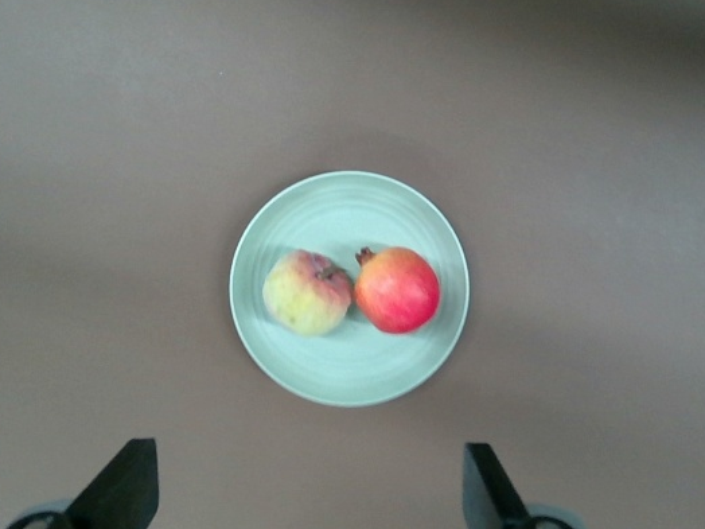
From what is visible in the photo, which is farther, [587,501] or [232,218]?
[587,501]

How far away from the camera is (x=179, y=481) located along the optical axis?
54.8 centimetres

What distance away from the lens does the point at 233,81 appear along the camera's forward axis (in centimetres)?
48.6

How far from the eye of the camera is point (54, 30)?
0.479 m

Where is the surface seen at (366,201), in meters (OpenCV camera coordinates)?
(0.013, -0.060, 0.497)

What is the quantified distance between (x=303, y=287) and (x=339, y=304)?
1.47 inches

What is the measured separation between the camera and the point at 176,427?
539 millimetres

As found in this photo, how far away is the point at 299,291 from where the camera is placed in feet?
1.460

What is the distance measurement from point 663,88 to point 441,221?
0.799 feet

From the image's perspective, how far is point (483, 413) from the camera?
53.5 cm

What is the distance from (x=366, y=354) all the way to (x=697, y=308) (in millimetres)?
334

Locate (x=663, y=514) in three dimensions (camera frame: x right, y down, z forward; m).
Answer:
(0.331, 0.266, 0.550)

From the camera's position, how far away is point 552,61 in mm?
482

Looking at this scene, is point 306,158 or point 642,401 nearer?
point 306,158

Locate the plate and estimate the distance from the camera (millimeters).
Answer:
[346, 217], 501 millimeters

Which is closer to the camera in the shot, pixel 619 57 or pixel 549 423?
pixel 619 57

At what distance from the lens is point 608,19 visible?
18.74 inches

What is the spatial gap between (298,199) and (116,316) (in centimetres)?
22.1
